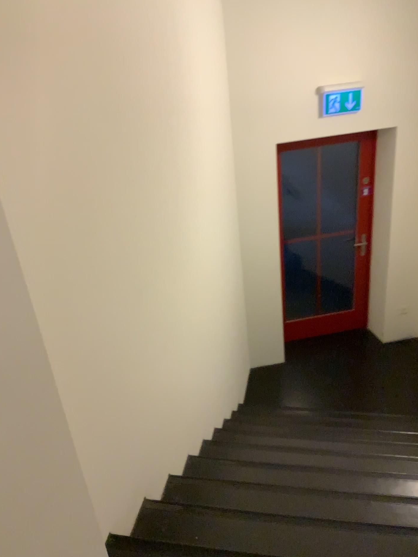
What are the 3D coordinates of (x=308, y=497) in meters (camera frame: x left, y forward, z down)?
(-0.39, 1.85, 0.85)

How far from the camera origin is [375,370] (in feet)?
14.4

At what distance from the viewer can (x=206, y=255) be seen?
2.88 metres

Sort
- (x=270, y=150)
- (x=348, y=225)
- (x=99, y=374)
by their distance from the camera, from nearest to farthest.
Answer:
(x=99, y=374) → (x=270, y=150) → (x=348, y=225)

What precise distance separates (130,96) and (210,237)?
1.42m

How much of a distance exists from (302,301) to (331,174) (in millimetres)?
1315

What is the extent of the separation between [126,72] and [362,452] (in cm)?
219

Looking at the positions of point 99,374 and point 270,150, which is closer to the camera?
point 99,374

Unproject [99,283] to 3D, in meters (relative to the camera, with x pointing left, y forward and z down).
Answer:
(0.33, 1.44, 0.02)

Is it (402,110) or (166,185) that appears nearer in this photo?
(166,185)

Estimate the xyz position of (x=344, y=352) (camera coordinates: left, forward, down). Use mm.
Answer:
(-1343, 4717, 737)

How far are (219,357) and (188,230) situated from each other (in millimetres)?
1123

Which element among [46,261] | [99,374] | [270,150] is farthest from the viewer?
[270,150]

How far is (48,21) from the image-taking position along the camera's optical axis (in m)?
1.15

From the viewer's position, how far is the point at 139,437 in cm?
176

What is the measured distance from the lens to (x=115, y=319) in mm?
1553

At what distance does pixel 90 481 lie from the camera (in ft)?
4.53

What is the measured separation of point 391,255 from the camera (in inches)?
171

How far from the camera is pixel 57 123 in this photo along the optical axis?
120 centimetres

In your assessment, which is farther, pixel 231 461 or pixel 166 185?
pixel 231 461

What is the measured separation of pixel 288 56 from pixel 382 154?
121cm

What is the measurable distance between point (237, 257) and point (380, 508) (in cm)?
246

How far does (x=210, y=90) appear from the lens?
3.12m
